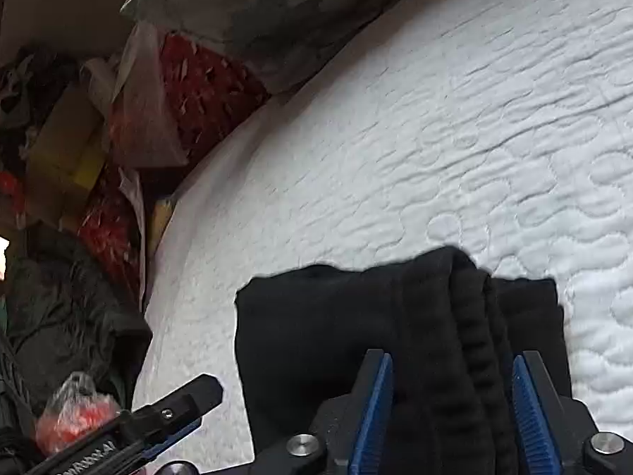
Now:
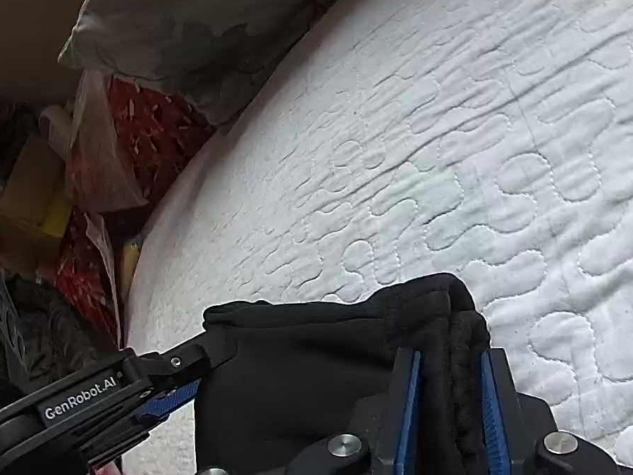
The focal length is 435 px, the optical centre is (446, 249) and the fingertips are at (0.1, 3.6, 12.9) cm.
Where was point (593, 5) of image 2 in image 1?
out of view
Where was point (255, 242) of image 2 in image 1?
[328, 206]
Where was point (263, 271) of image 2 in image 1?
[337, 234]
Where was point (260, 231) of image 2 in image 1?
[334, 196]
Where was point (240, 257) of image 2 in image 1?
[307, 220]
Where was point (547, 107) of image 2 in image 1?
out of view
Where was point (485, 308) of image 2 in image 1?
[570, 278]
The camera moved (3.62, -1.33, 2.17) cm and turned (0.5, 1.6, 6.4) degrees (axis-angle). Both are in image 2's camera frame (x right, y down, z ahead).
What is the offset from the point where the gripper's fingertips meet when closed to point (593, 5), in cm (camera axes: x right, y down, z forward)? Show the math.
Same point in image 1: out of view, so can't triangulate
Depth ≈ 16.3 cm
Right of the camera ≈ 6.6 cm
Down from the camera ≈ -10.9 cm
Offset = (right, down, depth) - fingertips = (6.6, -10.9, 16.3) - (0.1, 3.6, 12.9) = (6.5, -14.5, 3.4) cm
Would the fingertips close on that exact spot? no
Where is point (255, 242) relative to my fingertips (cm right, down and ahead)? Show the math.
Same point in image 1: (328, 206)
Lens distortion: too large to triangulate
Depth ≈ 29.3 cm
Right of the camera ≈ -13.8 cm
Down from the camera ≈ -0.6 cm
Offset = (right, down, depth) - fingertips = (-13.8, -0.6, 29.3) - (0.1, 3.6, 12.9) = (-13.9, -4.2, 16.4) cm
Would the fingertips close on that exact spot? no
